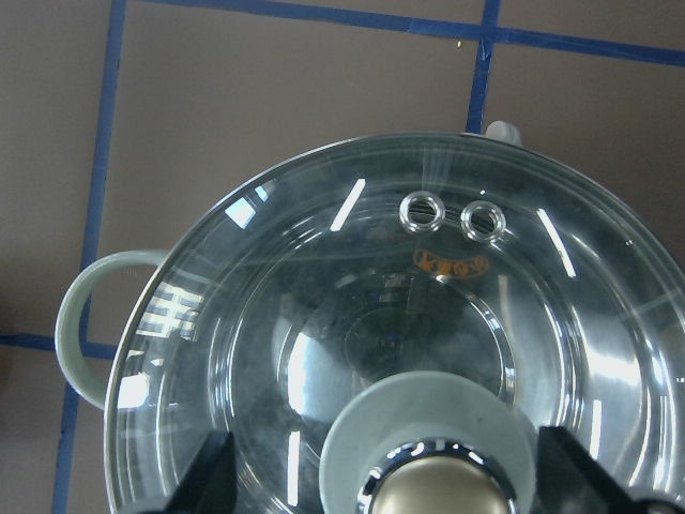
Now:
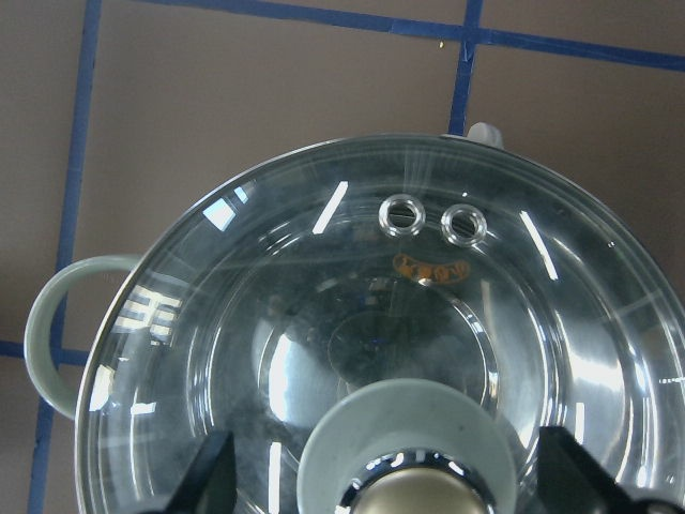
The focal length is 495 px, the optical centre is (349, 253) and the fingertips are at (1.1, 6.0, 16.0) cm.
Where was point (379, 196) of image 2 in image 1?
[399, 193]
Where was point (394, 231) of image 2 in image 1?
[414, 227]
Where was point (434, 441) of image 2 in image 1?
[453, 431]
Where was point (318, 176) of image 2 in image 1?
[336, 174]
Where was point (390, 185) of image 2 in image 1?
[408, 183]
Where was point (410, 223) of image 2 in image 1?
[430, 219]
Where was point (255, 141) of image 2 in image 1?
[276, 140]
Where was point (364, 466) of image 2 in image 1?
[385, 455]
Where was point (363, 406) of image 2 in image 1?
[383, 397]
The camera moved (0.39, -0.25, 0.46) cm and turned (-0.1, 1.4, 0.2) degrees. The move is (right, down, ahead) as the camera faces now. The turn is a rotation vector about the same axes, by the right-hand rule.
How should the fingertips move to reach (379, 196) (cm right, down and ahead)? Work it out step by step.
Same point in image 1: (399, 193)
Lens distortion: small
With the camera's turn undone = (399, 193) rotated by (0.1, -1.4, -0.2) degrees = (387, 192)
Parallax in x = 387 − 379 = 8 px, too small to triangulate
Depth ≈ 20.5 cm
Right of the camera = (x − centre x) × depth ÷ focal length = (379 − 349) × 20.5 ÷ 495 = 1.2 cm
Down from the camera = (y − centre y) × depth ÷ focal length = (196 − 253) × 20.5 ÷ 495 = -2.4 cm
From the fingertips = (right, down, depth) − fingertips = (1.2, -2.4, 20.5) − (1.1, 6.0, 16.0) = (0.1, -8.4, 4.5) cm
Between the fingers? no
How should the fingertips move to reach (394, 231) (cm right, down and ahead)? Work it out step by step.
Same point in image 1: (414, 227)
Lens distortion: small
With the camera's turn undone = (414, 227) rotated by (0.1, -1.4, -0.2) degrees = (402, 226)
Parallax in x = 402 − 394 = 8 px, too small to triangulate
Depth ≈ 22.1 cm
Right of the camera = (x − centre x) × depth ÷ focal length = (394 − 349) × 22.1 ÷ 495 = 2.0 cm
Down from the camera = (y − centre y) × depth ÷ focal length = (231 − 253) × 22.1 ÷ 495 = -1.0 cm
From the fingertips = (right, down, depth) − fingertips = (2.0, -1.0, 22.1) − (1.1, 6.0, 16.0) = (0.9, -7.0, 6.1) cm
Between the fingers? no
